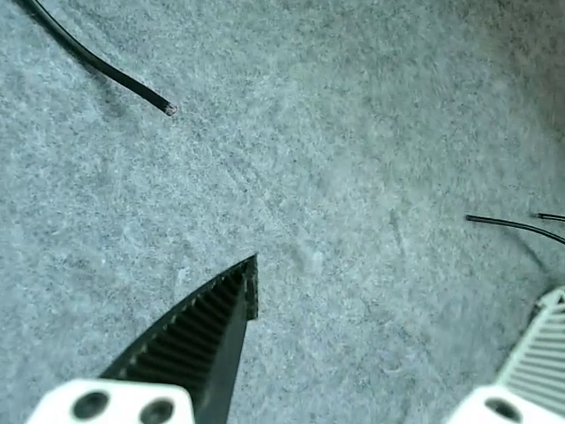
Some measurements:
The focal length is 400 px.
Work out which of the spot at (435,372) and the spot at (113,113) is closer to the camera. Answer in JSON. -> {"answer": "spot at (113,113)"}
Camera distance of the spot at (59,48)? Answer in cm. Answer in JSON. -> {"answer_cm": 18.4}
Need the farther of the spot at (199,195) and the spot at (428,109) from the camera. Answer in JSON. -> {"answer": "spot at (428,109)"}
i need the depth for the spot at (16,194)
Answer in cm. Answer in JSON. -> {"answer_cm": 17.9}
Can you measure the spot at (16,194) to the spot at (153,141)? Answer in cm. Answer in JSON. -> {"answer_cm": 6.4}
What depth does the camera see the spot at (153,141) at? Answer in cm. Answer in JSON. -> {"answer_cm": 20.0}
